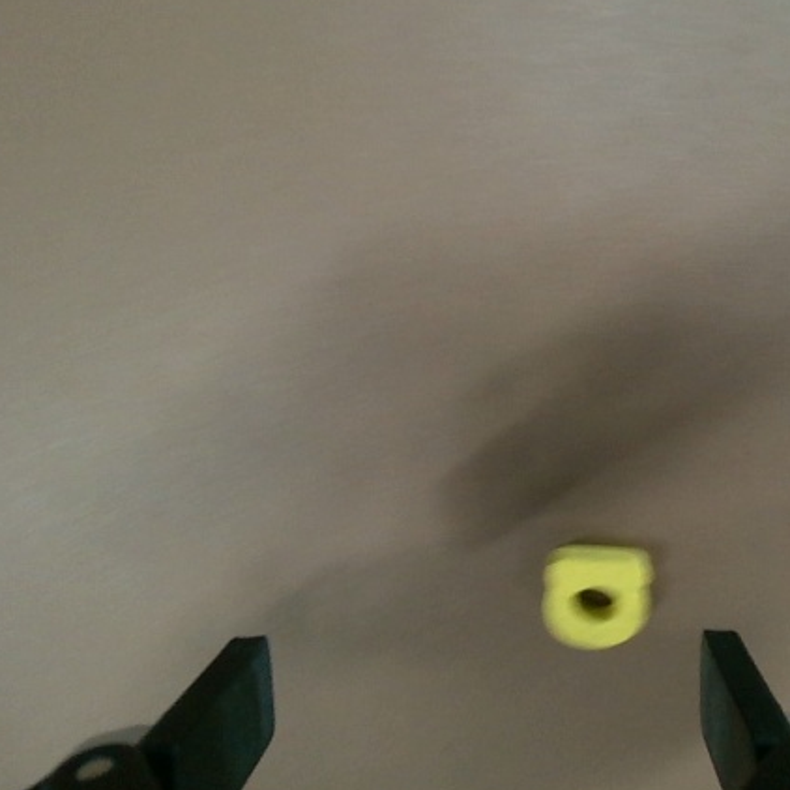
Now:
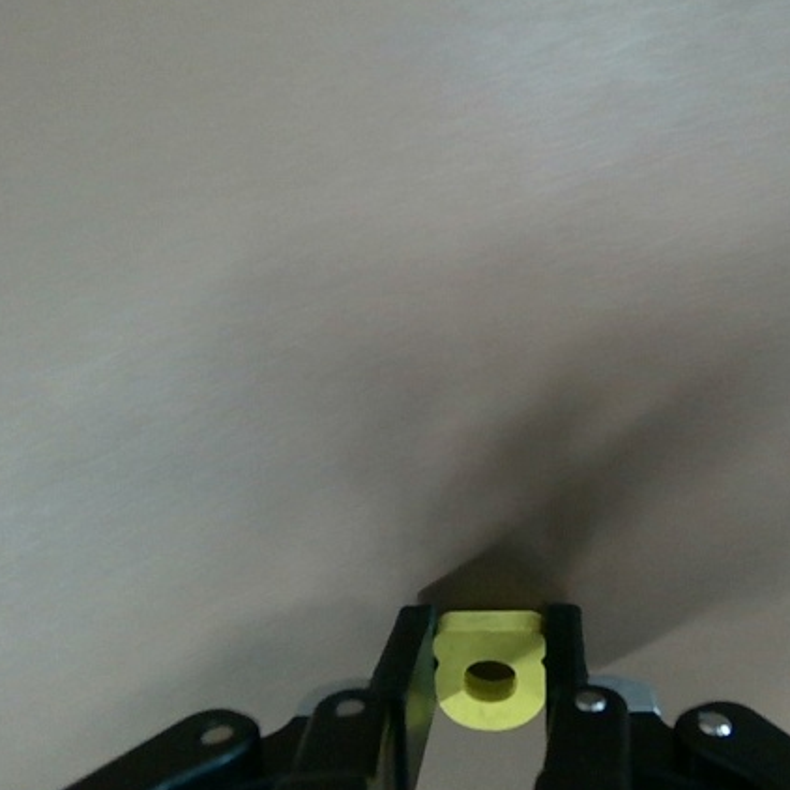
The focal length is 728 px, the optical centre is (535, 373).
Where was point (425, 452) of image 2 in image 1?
[479, 419]
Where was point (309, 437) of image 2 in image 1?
[380, 407]
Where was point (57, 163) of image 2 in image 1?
[171, 181]
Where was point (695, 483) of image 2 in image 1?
[711, 445]
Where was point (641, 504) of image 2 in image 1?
[664, 463]
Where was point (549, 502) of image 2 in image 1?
[585, 462]
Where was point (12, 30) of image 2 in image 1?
[136, 73]
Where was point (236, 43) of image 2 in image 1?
[318, 77]
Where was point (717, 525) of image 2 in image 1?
[732, 481]
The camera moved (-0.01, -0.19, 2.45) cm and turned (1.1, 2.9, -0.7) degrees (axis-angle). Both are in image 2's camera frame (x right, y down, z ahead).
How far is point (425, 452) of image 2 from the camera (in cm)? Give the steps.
Same point in image 1: (479, 419)
Lens distortion: small
Without the rotation = (479, 419) rotated by (-1.1, -2.9, 0.7) degrees = (441, 432)
Disparity in y = 432 - 452 = -20 px
Pixels from centre = 432 - 373 = 59 px
Depth = (focal length * move down - pixels from centre * move ahead) / disparity = (728 * (-0.19) - 59 * 2.45) / (-20) = (-138.32 - 144.55) / (-20) = -282.87 / (-20) = 14.1 cm
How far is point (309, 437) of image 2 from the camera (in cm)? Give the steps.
Same point in image 1: (380, 407)
Lens distortion: small
Without the rotation = (380, 407) rotated by (-1.1, -2.9, 0.7) degrees = (340, 419)
Disparity in x = 340 - 309 = 31 px
Pixels from centre = 340 - 535 = -195 px
Depth = (focal length * move right - pixels from centre * move ahead) / disparity = (728 * (-0.01) - (-195) * 2.45) / 31 = (-7.28 - (-477.75)) / 31 = 470.47 / 31 = 15.2 cm
